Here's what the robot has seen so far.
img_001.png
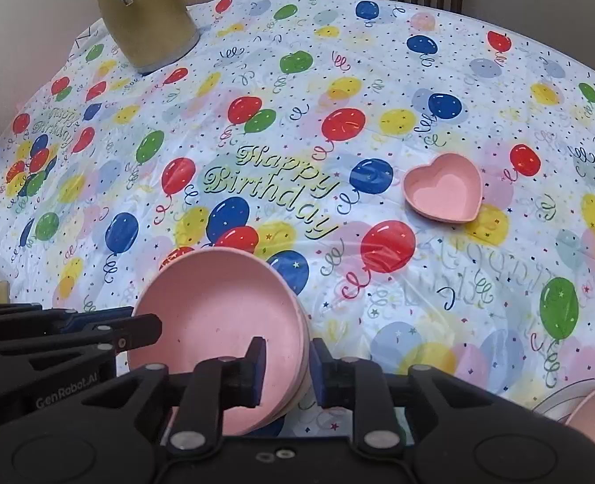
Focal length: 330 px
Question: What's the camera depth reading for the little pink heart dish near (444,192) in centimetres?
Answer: about 27.3 cm

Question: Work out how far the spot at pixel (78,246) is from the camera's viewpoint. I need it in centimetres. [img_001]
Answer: about 35.1 cm

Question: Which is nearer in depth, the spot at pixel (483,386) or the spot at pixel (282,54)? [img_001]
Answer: the spot at pixel (483,386)

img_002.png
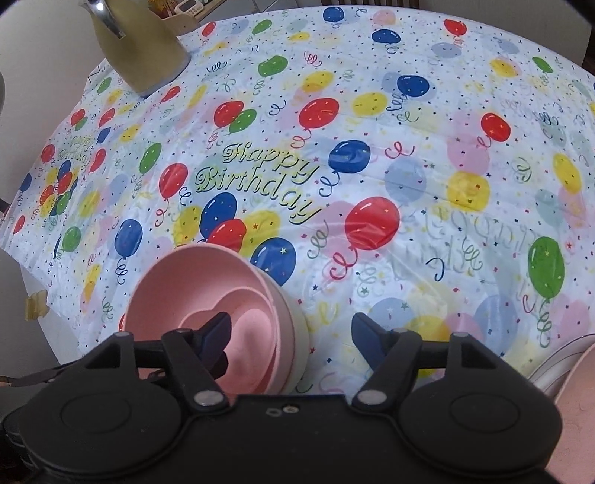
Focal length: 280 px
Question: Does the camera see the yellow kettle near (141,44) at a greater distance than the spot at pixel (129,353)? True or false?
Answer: true

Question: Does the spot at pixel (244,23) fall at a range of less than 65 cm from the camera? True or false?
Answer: true

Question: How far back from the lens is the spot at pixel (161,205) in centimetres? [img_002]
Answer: about 30.2 cm

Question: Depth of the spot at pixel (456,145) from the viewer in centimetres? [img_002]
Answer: about 21.6 cm

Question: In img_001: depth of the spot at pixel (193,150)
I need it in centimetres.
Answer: about 36.0 cm

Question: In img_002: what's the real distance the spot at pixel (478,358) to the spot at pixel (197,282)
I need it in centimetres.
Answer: about 15.3 cm

